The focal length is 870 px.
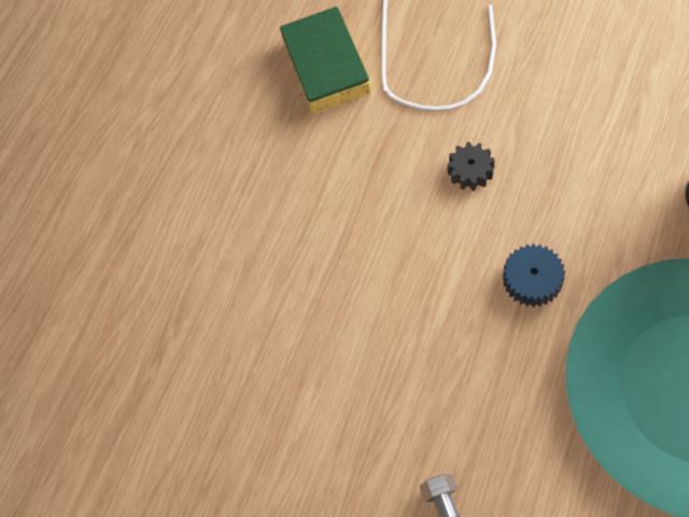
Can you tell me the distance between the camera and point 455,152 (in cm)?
82.8

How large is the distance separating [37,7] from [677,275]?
0.732 metres

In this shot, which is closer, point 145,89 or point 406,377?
point 406,377

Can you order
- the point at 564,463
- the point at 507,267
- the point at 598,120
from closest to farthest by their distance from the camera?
the point at 564,463 < the point at 507,267 < the point at 598,120

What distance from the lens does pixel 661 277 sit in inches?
29.38

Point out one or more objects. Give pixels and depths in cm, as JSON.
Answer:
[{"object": "sponge", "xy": [325, 59], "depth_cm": 86.5}, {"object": "gear", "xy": [533, 275], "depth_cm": 75.6}]

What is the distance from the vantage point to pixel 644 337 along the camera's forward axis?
2.424 ft

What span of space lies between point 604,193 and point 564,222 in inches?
1.87

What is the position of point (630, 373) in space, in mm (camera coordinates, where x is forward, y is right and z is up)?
(728, 239, -96)

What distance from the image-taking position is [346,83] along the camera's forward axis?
850 mm

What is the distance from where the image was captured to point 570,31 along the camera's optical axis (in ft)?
2.878

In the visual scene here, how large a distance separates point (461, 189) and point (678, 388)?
0.852 ft

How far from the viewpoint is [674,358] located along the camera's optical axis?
2.391ft

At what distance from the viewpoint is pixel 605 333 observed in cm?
73.6

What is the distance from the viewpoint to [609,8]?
0.883 metres

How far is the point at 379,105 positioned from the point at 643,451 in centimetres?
40.7

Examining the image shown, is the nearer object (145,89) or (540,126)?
(540,126)

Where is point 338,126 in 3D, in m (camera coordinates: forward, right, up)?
(0.865, -0.006, 0.131)
